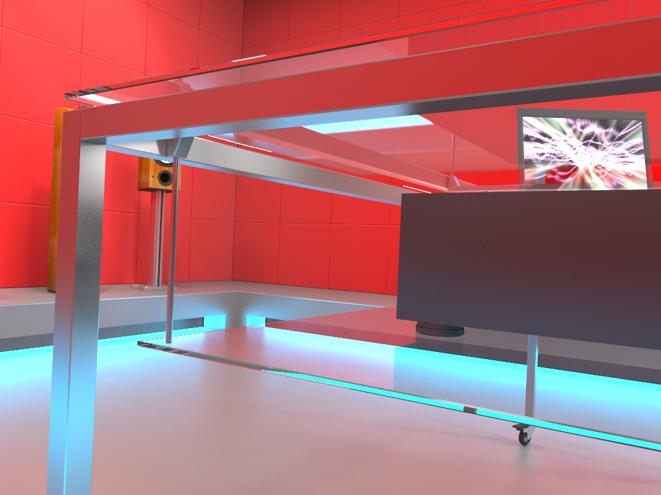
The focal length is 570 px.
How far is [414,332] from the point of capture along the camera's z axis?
2.14 feet

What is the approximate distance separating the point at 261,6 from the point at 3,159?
2520mm

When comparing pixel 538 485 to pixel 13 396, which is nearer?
pixel 538 485

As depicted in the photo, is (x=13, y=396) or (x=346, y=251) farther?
(x=346, y=251)

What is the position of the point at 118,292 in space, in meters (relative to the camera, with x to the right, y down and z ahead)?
(-1.24, 0.27, 3.36)

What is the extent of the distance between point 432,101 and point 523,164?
0.44 meters

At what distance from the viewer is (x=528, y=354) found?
545mm

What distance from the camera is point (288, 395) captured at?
2.19m

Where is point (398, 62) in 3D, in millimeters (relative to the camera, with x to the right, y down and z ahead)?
(36, -97, 300)

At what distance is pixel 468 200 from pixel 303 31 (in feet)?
14.2

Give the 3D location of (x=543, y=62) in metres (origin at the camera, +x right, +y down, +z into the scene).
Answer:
(0.10, -0.08, 0.26)

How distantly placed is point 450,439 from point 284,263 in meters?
3.01

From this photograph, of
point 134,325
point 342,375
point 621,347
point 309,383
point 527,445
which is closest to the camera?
point 342,375

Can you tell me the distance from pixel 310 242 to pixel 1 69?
91.7 inches

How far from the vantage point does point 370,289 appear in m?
4.19

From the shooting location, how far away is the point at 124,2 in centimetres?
394

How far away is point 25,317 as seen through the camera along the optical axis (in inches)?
104

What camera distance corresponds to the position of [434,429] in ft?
6.06

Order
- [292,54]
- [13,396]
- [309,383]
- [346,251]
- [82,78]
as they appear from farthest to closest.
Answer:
[346,251], [82,78], [309,383], [13,396], [292,54]

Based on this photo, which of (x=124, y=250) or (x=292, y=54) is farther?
(x=124, y=250)

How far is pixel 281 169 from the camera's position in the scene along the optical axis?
0.67 m

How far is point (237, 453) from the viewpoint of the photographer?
5.12 ft

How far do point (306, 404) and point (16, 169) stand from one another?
2417 millimetres
